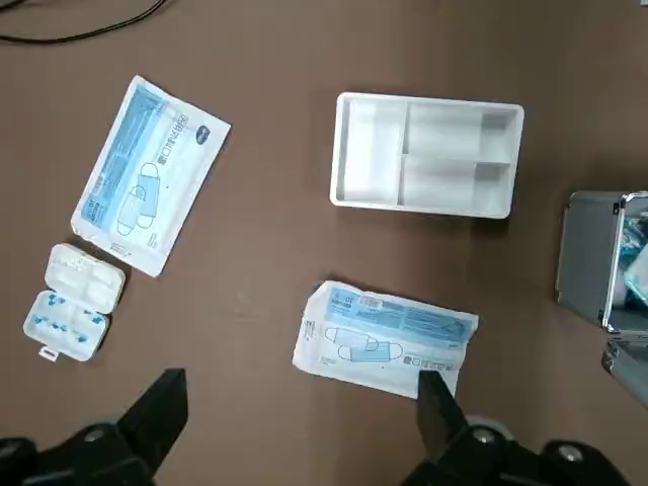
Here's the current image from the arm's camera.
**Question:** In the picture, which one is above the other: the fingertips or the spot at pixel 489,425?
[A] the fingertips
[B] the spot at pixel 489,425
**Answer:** A

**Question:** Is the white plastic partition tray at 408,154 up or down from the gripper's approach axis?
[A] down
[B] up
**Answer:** B

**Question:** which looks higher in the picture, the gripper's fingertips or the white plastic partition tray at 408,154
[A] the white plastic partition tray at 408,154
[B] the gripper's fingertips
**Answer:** A

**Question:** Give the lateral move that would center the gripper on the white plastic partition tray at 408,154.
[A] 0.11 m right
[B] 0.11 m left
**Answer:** A

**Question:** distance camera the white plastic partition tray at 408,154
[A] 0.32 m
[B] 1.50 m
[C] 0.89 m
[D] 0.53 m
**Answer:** D

